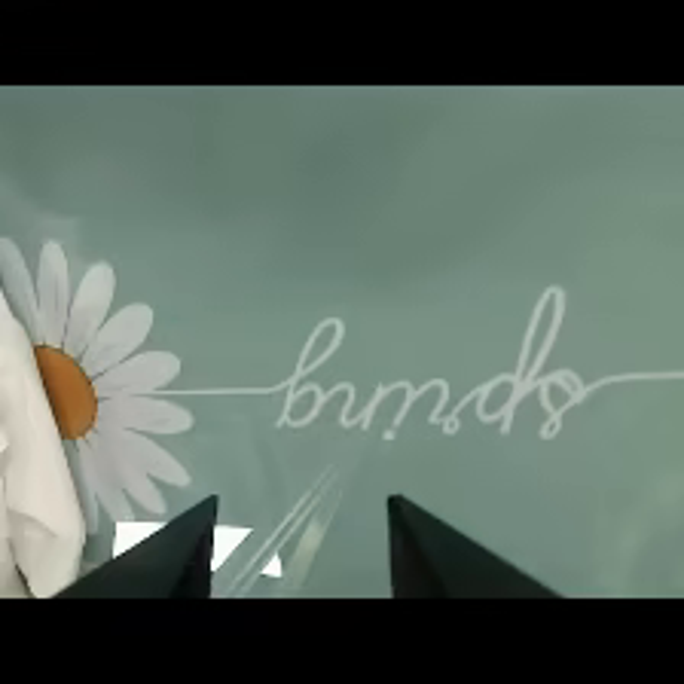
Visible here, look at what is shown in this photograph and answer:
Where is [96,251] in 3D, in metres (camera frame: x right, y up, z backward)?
(-0.073, 0.046, -0.253)

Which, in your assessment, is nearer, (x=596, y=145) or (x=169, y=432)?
(x=596, y=145)

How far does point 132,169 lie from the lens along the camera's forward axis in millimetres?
236

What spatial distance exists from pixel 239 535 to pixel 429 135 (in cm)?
16.5

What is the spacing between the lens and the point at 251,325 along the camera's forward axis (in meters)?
0.239

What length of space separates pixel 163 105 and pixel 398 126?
77mm

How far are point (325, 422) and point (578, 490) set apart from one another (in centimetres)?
8.4

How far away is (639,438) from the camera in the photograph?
0.667 ft

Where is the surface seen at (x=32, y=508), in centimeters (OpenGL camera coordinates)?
(-10.2, -4.9, -26.9)

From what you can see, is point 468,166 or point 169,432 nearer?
point 468,166

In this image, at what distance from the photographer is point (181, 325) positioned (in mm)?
250

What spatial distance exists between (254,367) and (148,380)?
45mm

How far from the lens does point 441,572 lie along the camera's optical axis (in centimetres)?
14.8

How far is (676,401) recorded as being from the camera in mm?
196

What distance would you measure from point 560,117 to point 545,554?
0.133m

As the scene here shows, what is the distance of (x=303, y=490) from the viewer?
0.256 metres

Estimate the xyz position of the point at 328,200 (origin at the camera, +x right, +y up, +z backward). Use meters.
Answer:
(0.010, 0.055, -0.214)

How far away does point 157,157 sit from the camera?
231 millimetres

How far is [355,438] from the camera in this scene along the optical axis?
0.787ft

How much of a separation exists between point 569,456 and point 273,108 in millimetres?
138
